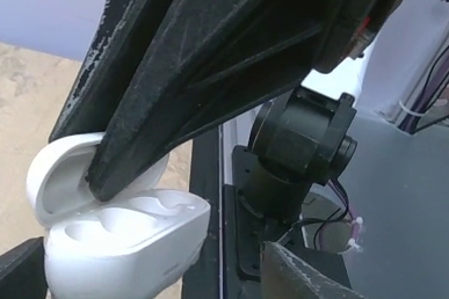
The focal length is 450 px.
finger-to-lid near x=58, y=190 gap	5 centimeters.
fingertip-to-charging case near x=115, y=252 distance	4 centimeters.
